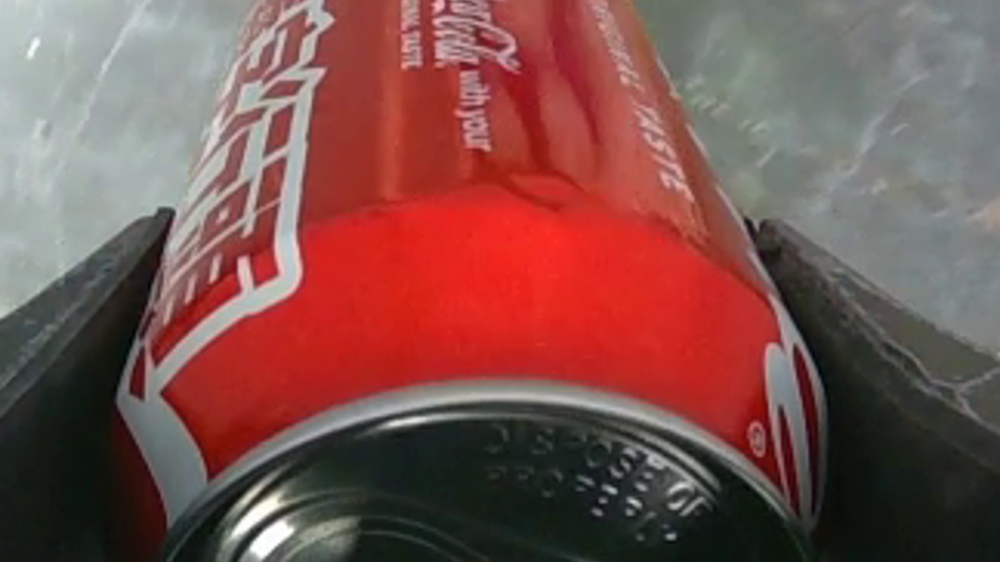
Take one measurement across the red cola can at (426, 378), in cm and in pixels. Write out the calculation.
True span ~ 5.9 cm
Edges: (125, 378), (816, 378)
Span in the image = 816 - 125 = 691 px
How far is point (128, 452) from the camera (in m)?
0.100
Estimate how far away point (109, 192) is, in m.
0.398
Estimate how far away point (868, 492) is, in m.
0.105
